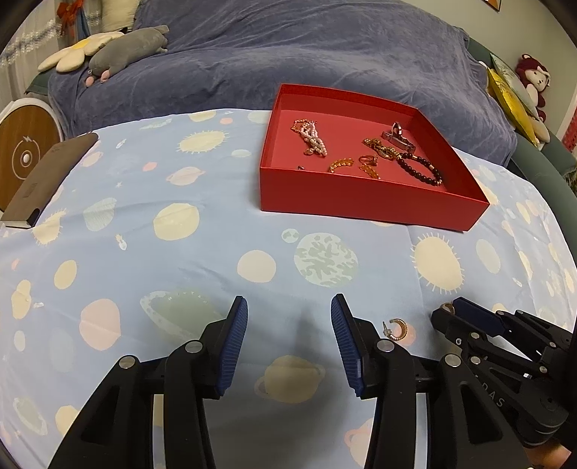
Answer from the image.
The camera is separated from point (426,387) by 6.0 cm.
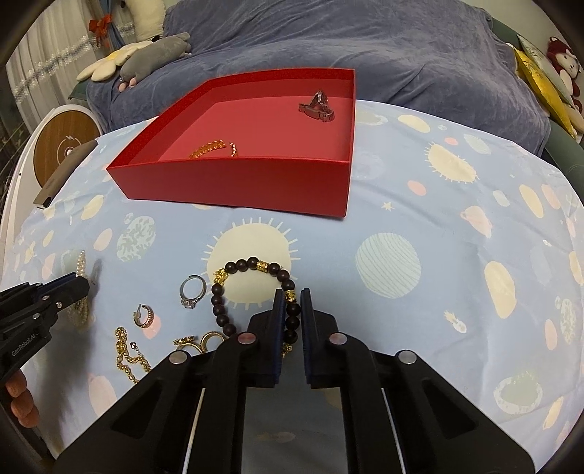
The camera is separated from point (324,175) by 12.9 cm.
